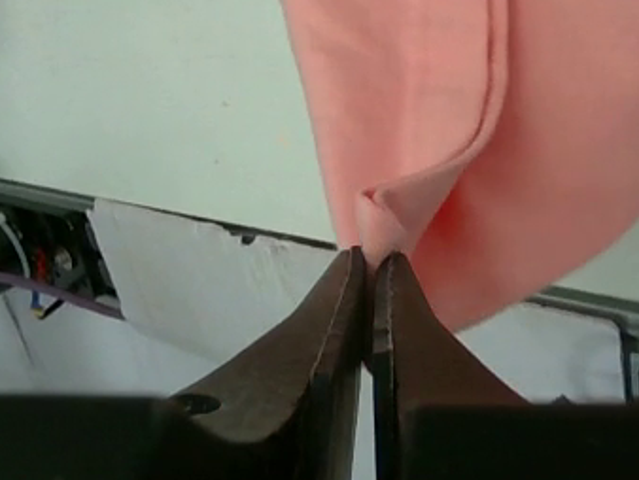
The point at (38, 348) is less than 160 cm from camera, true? Yes
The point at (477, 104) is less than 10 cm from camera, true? No
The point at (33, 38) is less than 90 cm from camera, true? Yes
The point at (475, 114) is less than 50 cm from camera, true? Yes
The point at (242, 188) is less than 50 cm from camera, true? Yes
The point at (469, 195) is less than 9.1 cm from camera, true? No
